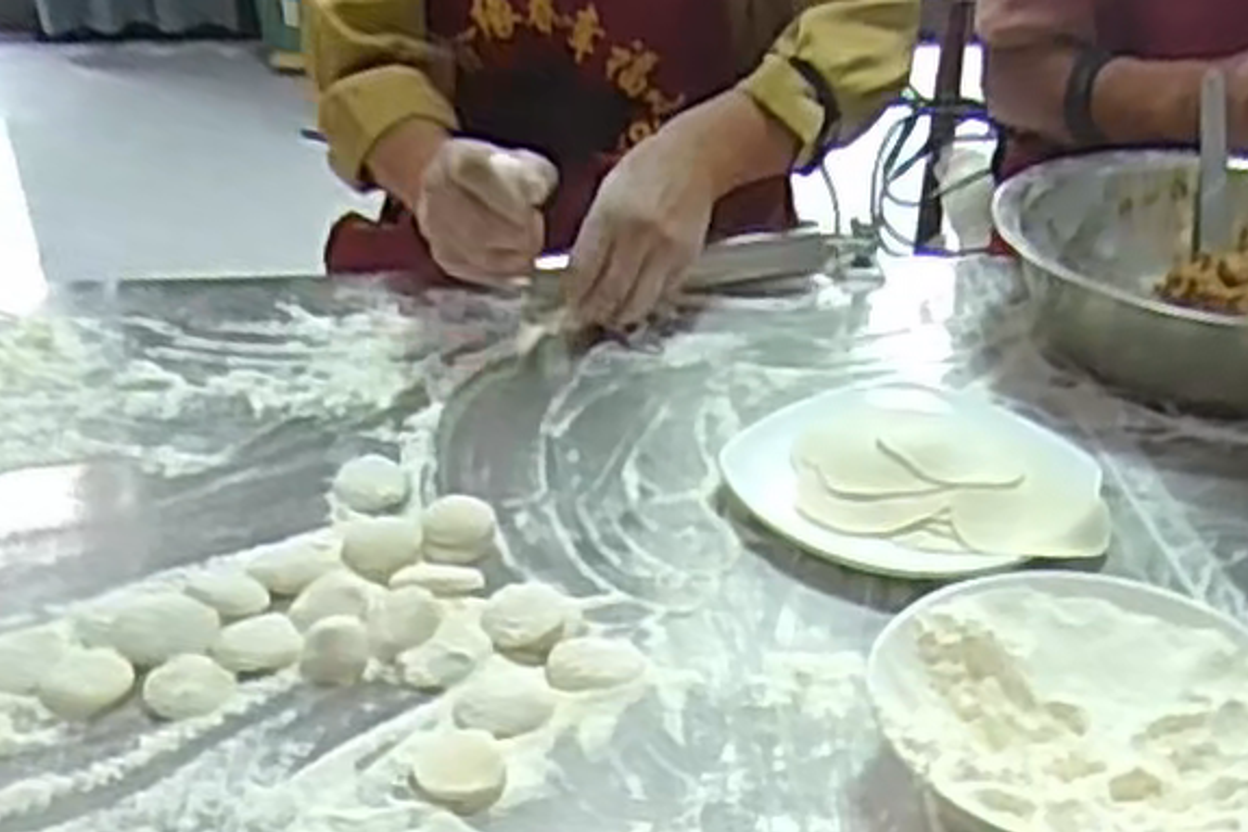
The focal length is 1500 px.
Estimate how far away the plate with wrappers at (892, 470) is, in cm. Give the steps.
Endpoints: (719, 475), (1102, 475)
Actual size ≈ 20.3 cm
Apparent size = 1102 − 719 = 383 px
Distance from the camera = focal length × actual size ÷ apparent size = 1500 × 20.3 ÷ 383 = 79.5 cm
